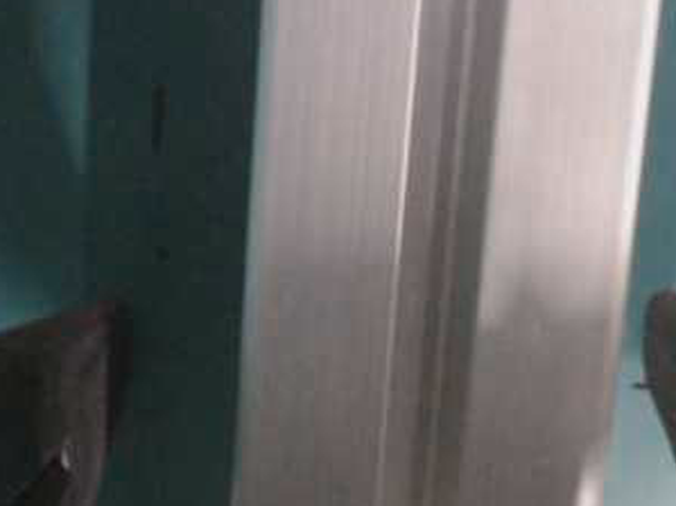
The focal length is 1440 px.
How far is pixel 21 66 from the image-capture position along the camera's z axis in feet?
0.521

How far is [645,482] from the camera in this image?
17.5 cm

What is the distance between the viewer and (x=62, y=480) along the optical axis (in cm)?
14.4

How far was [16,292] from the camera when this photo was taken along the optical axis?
0.535ft

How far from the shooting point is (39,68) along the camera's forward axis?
0.159 m
